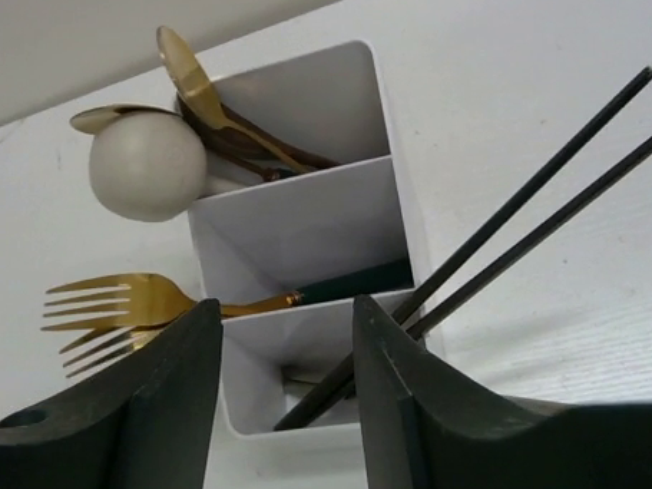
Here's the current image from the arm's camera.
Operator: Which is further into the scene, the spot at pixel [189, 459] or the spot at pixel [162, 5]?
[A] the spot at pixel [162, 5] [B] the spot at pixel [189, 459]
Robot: A
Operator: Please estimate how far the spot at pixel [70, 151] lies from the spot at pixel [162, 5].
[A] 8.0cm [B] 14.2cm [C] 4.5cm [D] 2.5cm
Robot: B
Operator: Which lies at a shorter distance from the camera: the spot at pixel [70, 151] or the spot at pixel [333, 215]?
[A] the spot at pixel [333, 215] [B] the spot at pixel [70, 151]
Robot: A
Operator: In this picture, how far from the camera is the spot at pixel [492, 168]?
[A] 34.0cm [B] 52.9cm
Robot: A
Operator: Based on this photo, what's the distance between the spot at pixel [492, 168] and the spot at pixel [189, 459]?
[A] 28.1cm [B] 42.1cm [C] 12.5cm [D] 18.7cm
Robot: A
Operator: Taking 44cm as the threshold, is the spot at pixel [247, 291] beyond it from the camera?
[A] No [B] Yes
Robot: A
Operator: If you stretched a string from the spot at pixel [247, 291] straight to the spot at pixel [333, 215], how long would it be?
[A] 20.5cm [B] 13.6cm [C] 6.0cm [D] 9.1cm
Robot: C
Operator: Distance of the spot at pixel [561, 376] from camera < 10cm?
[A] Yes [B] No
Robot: B
